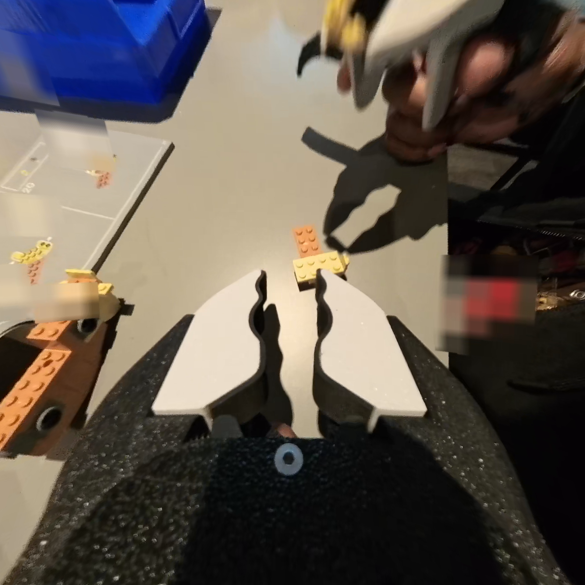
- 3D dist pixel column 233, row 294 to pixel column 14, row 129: 0.33 m.
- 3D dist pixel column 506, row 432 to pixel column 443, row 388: 0.18 m.
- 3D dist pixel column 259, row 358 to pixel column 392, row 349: 0.04 m.
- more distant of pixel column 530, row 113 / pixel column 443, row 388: Pixel column 530, row 113.
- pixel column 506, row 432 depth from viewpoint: 0.18 m.
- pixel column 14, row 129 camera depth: 0.24 m.
